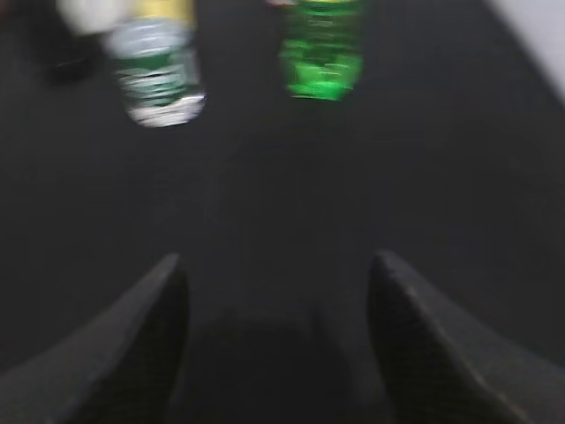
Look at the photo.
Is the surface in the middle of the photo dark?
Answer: Yes, the surface is very dark, almost black.
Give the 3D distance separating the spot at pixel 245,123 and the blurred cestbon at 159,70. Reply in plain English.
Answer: I get 89 mm.
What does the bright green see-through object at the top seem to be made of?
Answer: Clear green plastic or glass
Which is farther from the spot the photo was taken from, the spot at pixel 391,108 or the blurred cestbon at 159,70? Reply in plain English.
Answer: The spot at pixel 391,108.
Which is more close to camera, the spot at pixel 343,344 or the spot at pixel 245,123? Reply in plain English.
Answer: The spot at pixel 343,344.
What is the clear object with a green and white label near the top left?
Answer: It looks like the lower part of a bottle of water.
